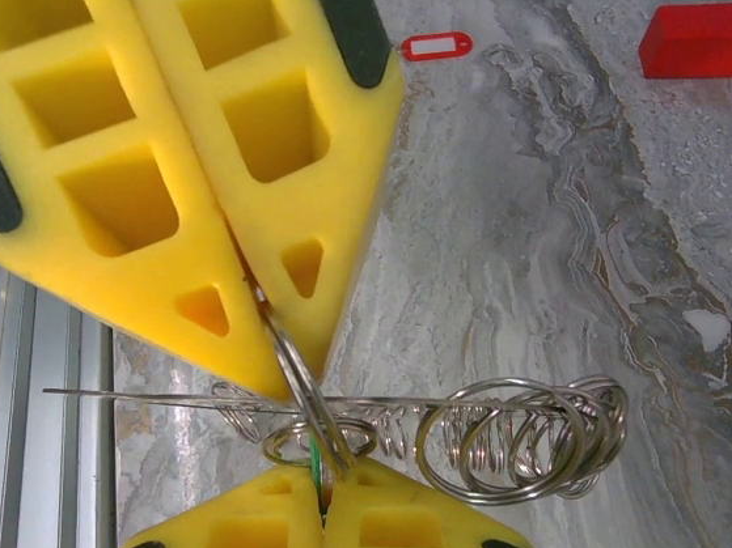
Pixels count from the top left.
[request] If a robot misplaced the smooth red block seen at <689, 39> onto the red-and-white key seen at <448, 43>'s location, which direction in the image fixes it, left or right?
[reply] right
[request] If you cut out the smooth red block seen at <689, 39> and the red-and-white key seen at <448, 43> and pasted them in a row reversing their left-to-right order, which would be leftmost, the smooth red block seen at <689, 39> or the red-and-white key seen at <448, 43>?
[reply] the smooth red block
